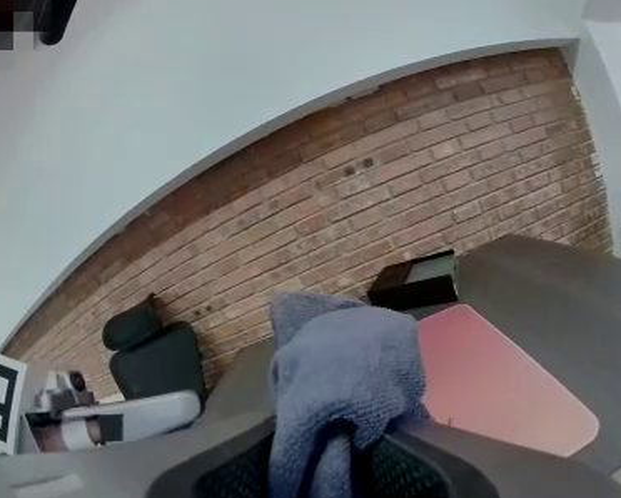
Operator: What's the depth to the cloth at pixel (338,385)?
[1] 24.9 cm
[2] 7.4 cm
[3] 13.6 cm
Robot: [2]
Operator: Please estimate how far the point at (112,193) lies from the cloth at pixel (338,385).
[1] 36.9 cm
[2] 63.4 cm
[3] 108.9 cm
[4] 187.1 cm
Robot: [3]
Operator: Next, the distance between the point at (378,243) and the point at (229,330).
[1] 138.3 cm
[2] 69.5 cm
Robot: [2]
Operator: Report the depth value at the point at (126,141).
[1] 78.7 cm
[2] 121.4 cm
Robot: [1]
Operator: Which one's nearer, the point at (174,146) or the point at (231,159)?
[1] the point at (231,159)
[2] the point at (174,146)
Robot: [2]
Operator: What's the distance to the point at (378,243) from the camera position?
[1] 89.3 cm
[2] 272.0 cm
[3] 155.9 cm
[4] 474.5 cm
Robot: [1]
